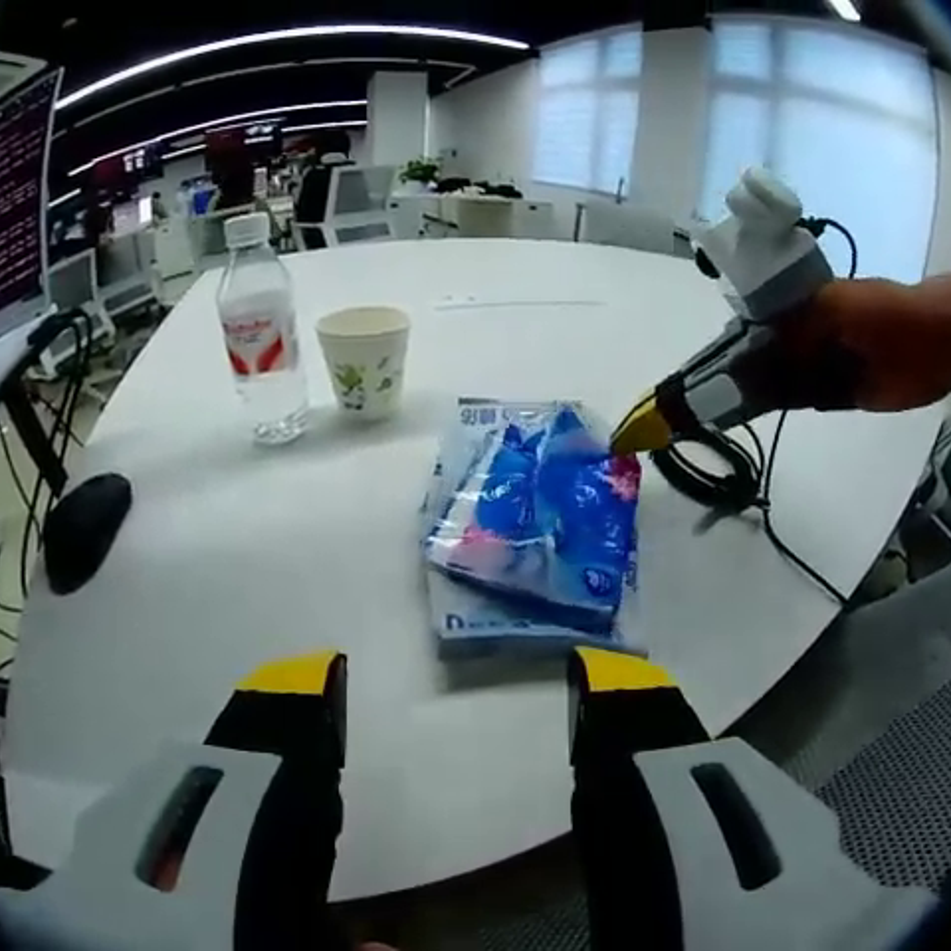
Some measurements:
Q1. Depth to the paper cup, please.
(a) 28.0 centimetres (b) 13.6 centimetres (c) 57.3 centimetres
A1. (a) 28.0 centimetres

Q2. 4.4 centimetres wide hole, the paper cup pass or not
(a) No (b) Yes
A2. (a) No

